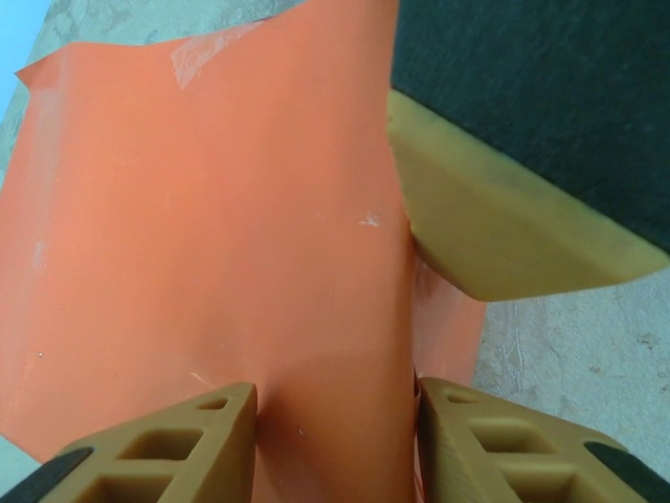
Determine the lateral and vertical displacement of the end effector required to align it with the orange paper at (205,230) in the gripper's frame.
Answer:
0.035 meters to the left; 0.028 meters up
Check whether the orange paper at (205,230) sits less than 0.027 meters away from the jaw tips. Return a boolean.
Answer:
False
